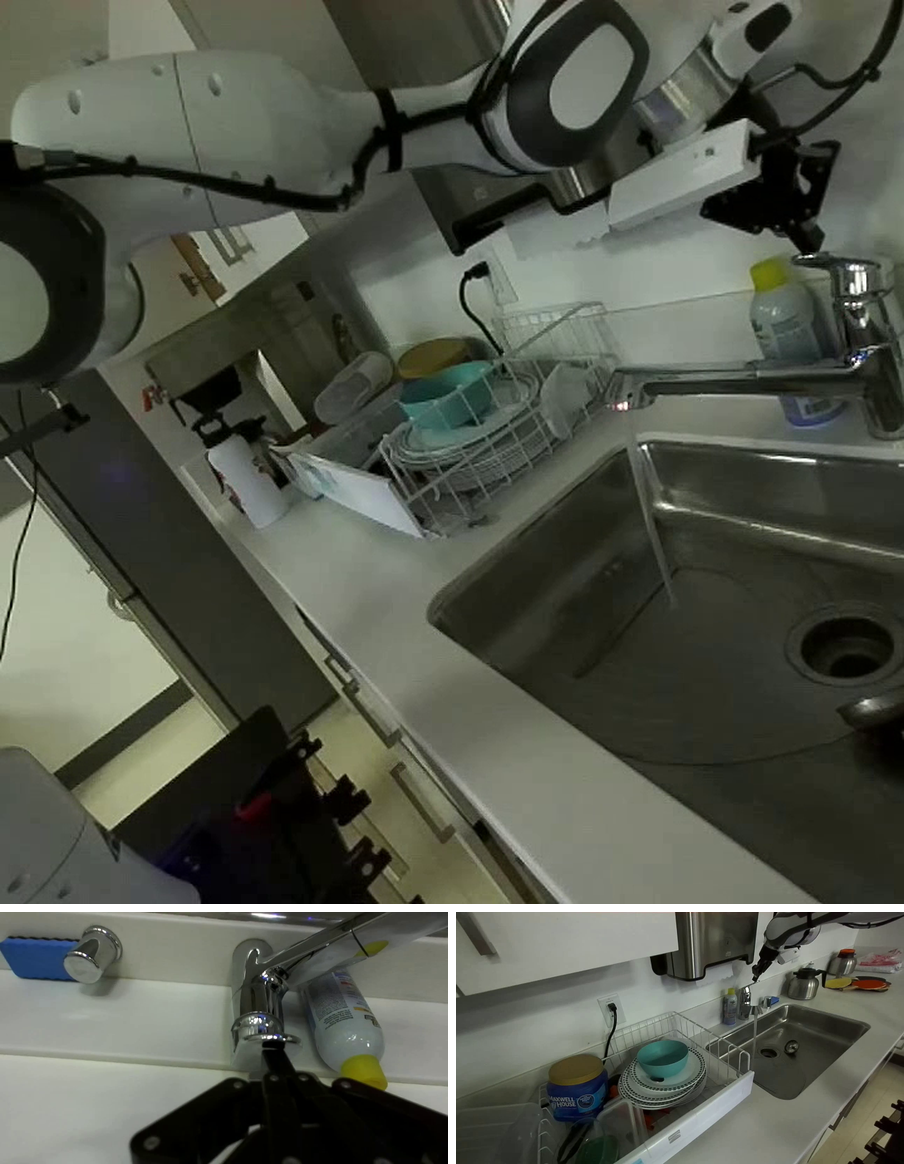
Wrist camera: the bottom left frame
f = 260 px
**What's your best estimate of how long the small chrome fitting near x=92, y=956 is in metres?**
0.082 m

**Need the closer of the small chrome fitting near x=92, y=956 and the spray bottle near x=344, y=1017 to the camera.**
the spray bottle

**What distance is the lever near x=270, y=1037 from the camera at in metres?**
0.221 m

